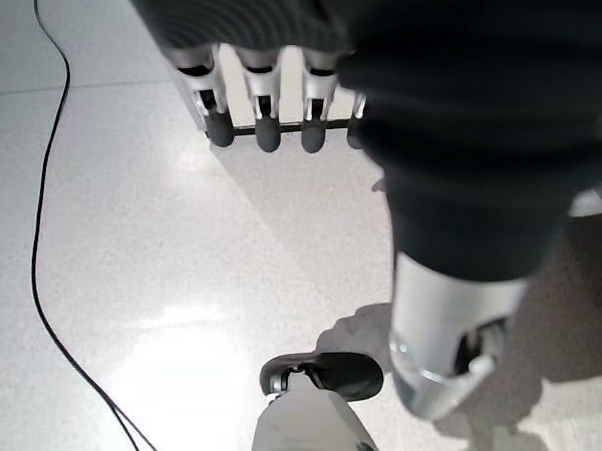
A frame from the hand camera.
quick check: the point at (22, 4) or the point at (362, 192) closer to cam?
the point at (362, 192)
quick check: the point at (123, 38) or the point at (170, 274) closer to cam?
the point at (170, 274)
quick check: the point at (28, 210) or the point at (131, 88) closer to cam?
the point at (28, 210)
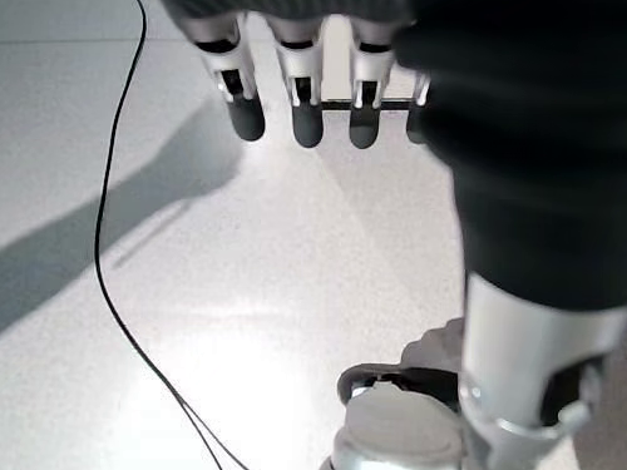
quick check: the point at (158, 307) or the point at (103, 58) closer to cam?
the point at (158, 307)
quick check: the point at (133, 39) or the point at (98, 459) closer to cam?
the point at (98, 459)
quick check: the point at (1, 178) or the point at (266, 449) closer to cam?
the point at (266, 449)
